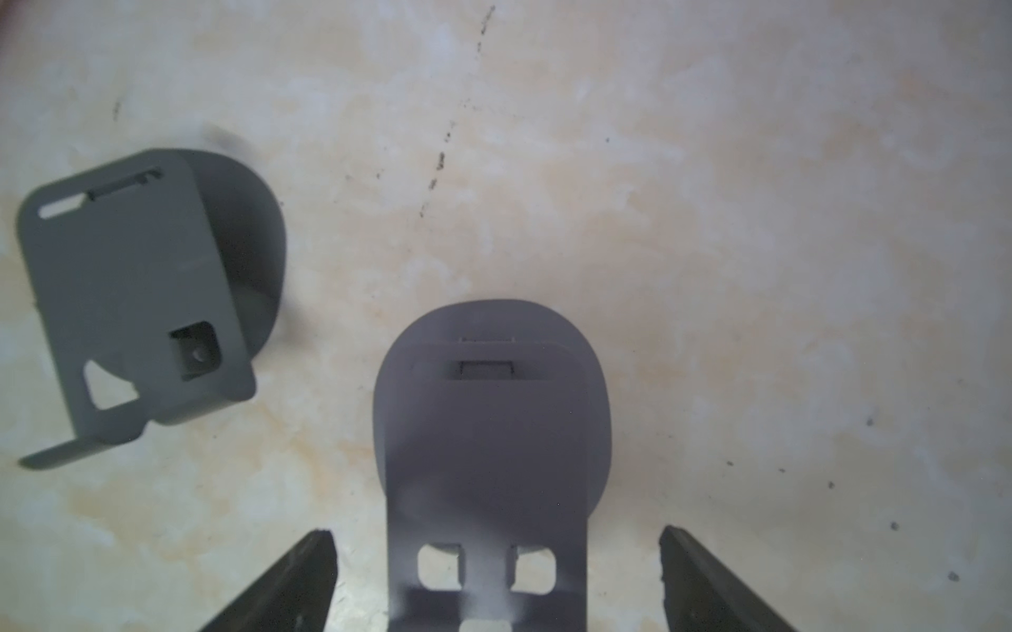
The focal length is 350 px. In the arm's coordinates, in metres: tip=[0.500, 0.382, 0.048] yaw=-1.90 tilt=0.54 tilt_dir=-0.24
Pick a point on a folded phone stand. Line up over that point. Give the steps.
Folded phone stand: pixel (488, 438)
Where the gripper would land: (502, 525)
Offset right in the picture ≈ -0.004 m
Offset up in the picture ≈ 0.023 m
Picture right, in the arm's axes = (cos(yaw), sin(yaw)) = (cos(-1.90), sin(-1.90)) = (-0.323, -0.946)
Picture up, in the arm's axes = (-sin(yaw), cos(yaw)) = (0.946, -0.323)
Move = offset right × picture right + offset up × picture up = -0.004 × (-0.323, -0.946) + 0.023 × (0.946, -0.323) = (0.023, -0.004) m
Target = tip + move = (0.500, 0.382) + (0.023, -0.004) = (0.523, 0.378) m
Distance to move = √(0.023² + (-0.004)²) = 0.023 m
Lined up before moving (within 0.02 m)? 0.023 ≥ 0.02, so no
